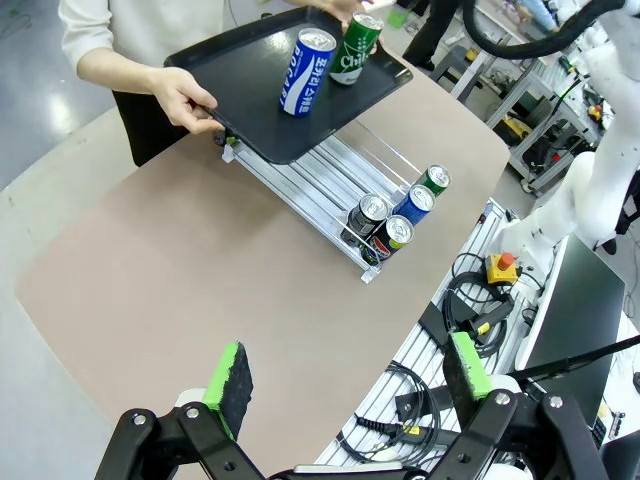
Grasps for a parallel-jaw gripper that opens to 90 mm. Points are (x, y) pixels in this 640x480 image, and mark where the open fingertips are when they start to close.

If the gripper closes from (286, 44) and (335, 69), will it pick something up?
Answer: Yes

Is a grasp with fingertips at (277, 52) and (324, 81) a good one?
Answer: No

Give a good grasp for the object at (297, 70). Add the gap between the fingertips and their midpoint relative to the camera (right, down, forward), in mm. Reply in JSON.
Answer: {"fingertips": [[287, 48], [335, 63]], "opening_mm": 76, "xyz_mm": [-11, -287, 503]}

